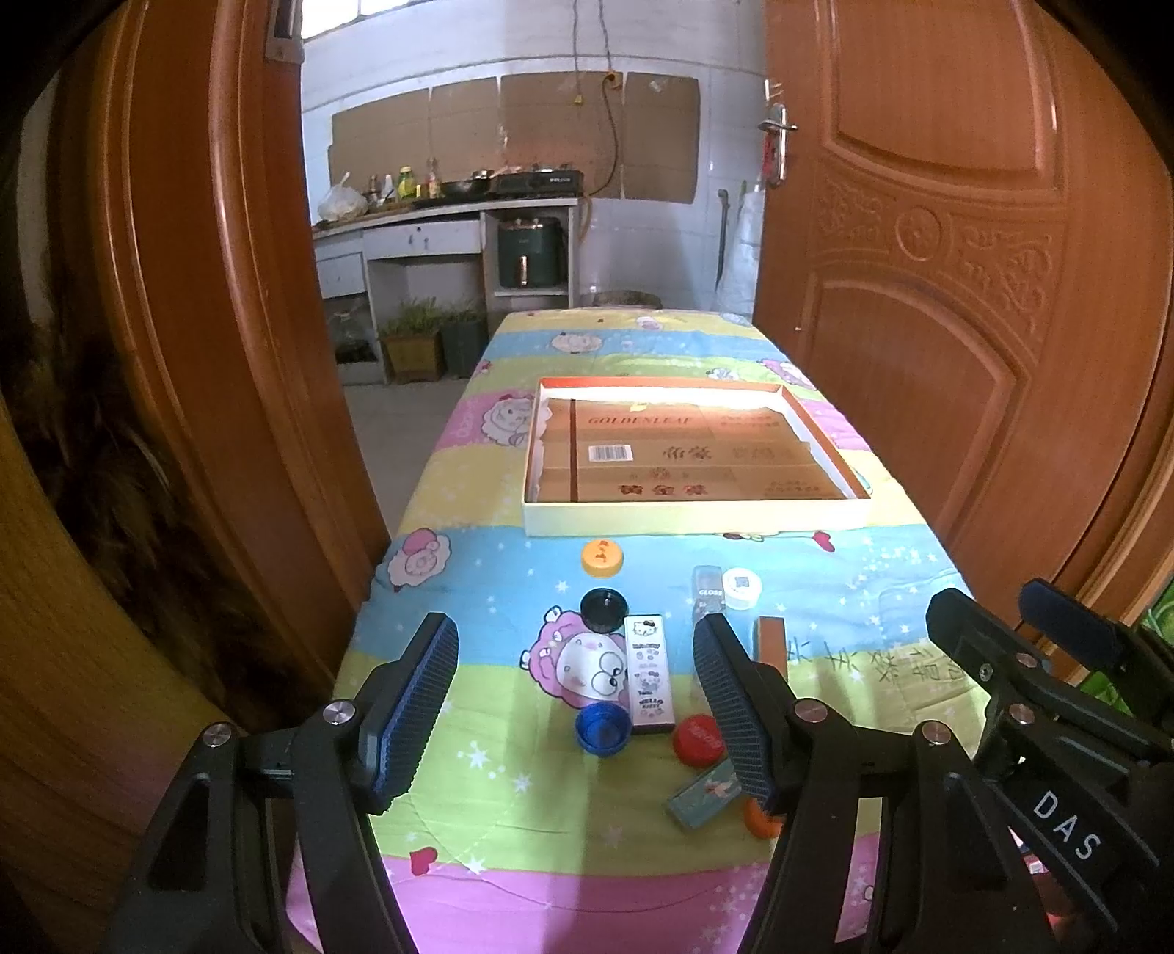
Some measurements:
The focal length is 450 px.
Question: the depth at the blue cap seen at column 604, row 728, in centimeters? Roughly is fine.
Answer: That's 22 cm.

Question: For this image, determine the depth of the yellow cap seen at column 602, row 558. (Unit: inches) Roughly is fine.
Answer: Depth: 13 in.

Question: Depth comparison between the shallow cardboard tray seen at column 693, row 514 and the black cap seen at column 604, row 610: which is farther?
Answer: The more distant is the shallow cardboard tray.

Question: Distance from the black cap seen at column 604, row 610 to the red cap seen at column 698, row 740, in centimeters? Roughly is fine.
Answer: Straight line: 11 cm.

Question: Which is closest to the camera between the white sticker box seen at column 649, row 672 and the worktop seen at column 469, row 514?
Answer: The white sticker box is nearer the lens.

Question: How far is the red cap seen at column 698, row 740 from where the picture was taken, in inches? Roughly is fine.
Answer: Roughly 8 in.

